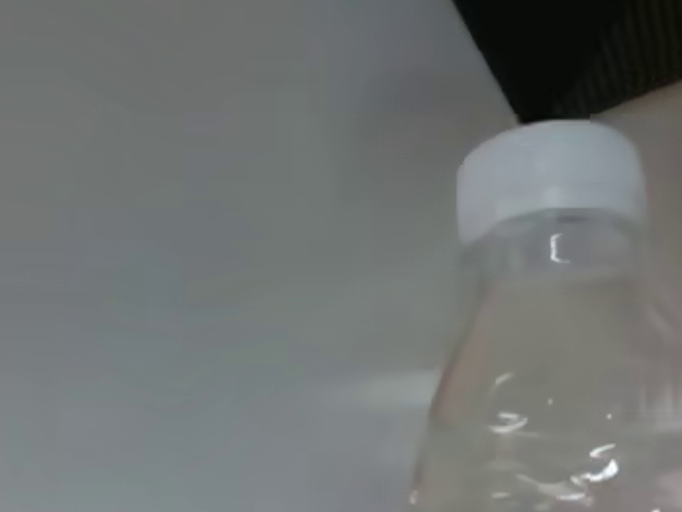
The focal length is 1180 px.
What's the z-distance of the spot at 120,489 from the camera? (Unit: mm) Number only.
246

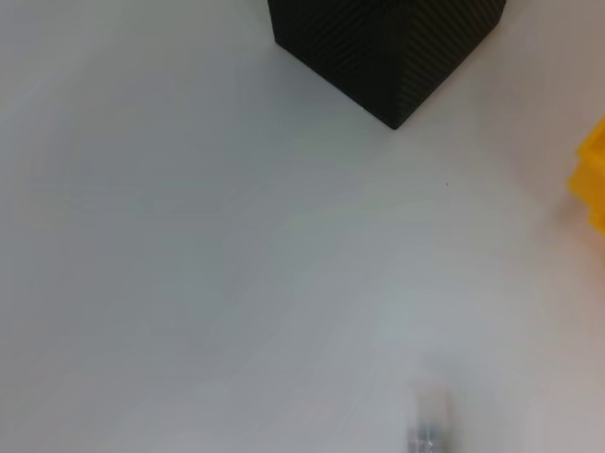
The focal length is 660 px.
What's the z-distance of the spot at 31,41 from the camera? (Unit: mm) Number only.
312

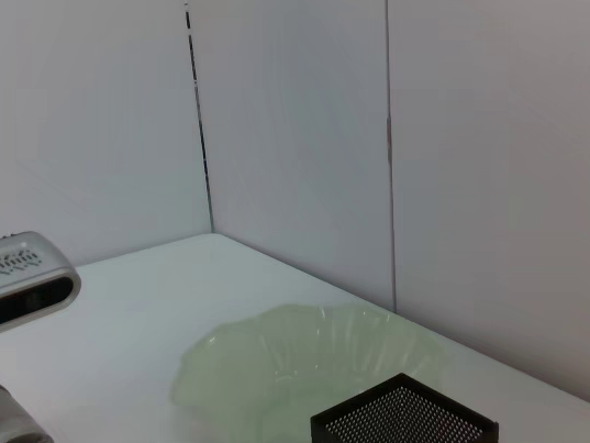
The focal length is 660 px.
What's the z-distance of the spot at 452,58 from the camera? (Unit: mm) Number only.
605

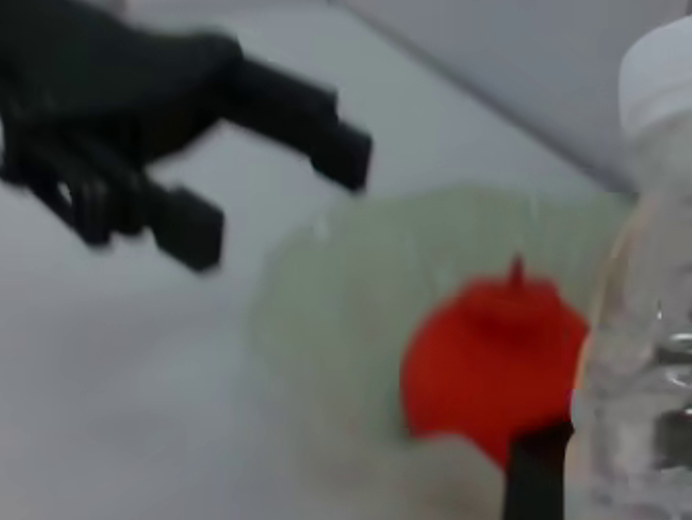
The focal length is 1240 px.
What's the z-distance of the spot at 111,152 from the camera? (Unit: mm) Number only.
413

